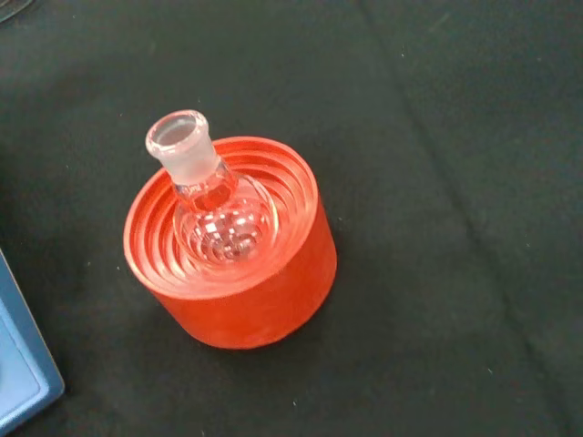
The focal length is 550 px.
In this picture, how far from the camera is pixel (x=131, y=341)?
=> 28.6 cm
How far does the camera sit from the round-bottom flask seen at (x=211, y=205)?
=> 24.7 cm
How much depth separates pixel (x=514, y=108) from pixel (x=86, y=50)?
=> 11.8 cm
